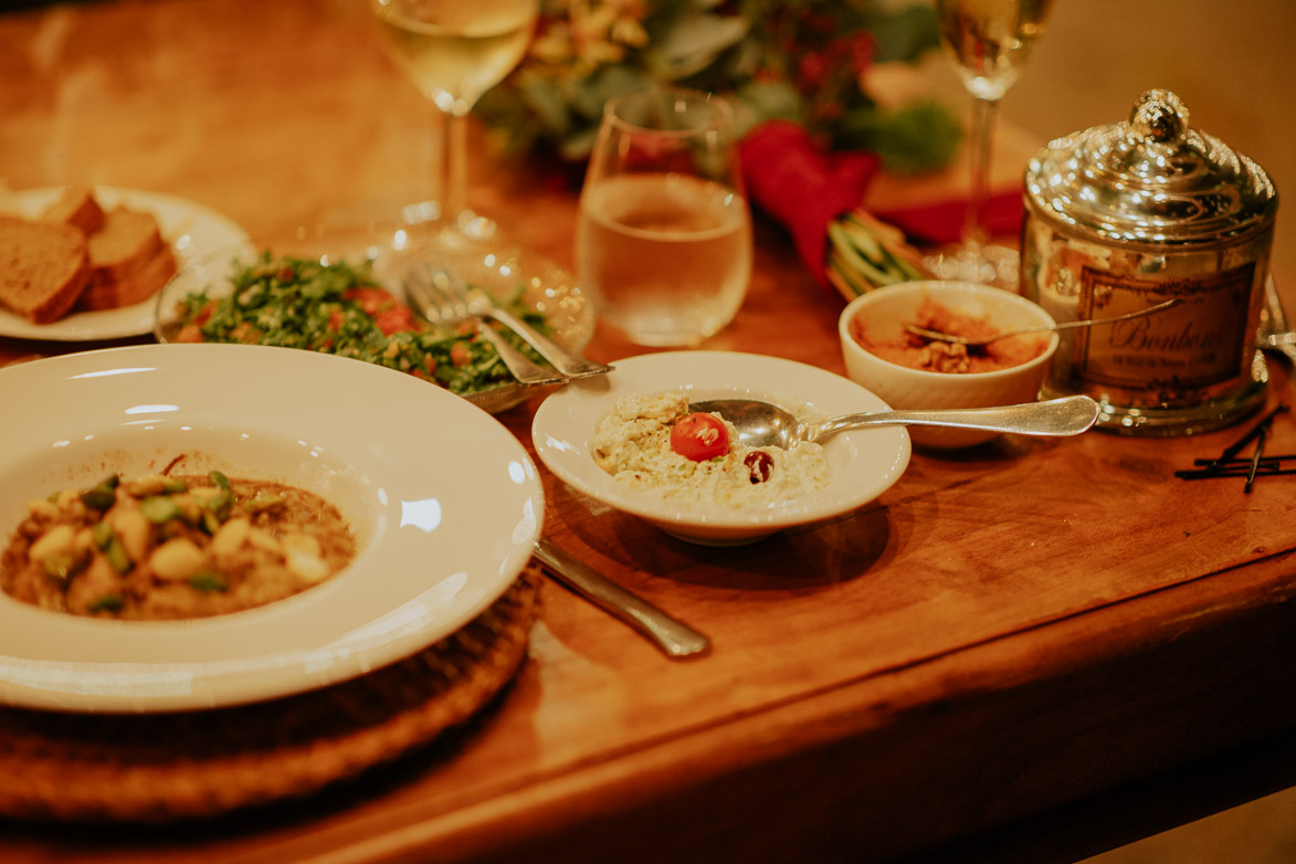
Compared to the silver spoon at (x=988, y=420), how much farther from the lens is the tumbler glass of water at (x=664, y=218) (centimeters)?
~12.4 cm
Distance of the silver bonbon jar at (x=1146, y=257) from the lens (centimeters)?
~76.9 cm
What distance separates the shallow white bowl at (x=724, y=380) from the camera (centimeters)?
~77.6 cm
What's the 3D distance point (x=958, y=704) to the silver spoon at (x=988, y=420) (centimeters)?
~13.2 cm
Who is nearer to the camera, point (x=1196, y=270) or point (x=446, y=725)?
point (x=446, y=725)
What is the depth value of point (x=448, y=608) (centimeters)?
~62.1 cm
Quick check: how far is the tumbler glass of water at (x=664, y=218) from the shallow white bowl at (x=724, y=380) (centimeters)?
~12.3 cm
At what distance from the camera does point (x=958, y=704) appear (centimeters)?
~66.8 cm
